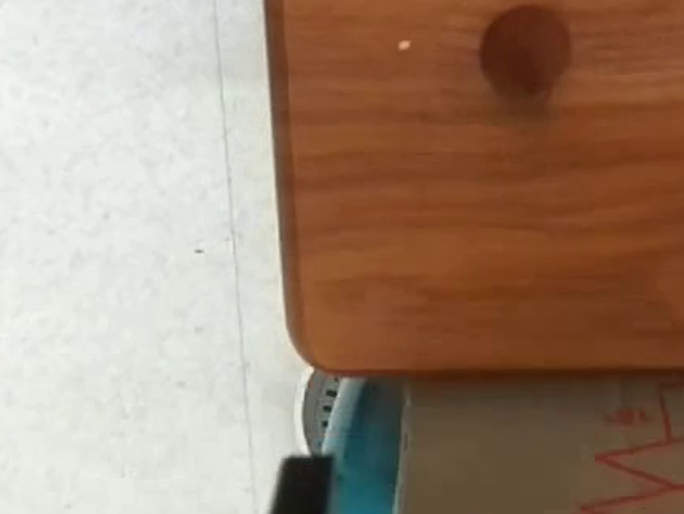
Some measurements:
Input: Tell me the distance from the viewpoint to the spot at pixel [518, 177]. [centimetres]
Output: 33.5 cm
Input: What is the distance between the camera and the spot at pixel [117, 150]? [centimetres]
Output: 115.2 cm
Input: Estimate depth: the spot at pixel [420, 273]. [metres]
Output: 0.348 m
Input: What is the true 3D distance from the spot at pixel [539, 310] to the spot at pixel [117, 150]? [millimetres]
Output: 858 mm
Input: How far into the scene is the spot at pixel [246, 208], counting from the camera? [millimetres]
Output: 1151 mm
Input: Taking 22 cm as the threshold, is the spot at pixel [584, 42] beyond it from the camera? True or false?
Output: true
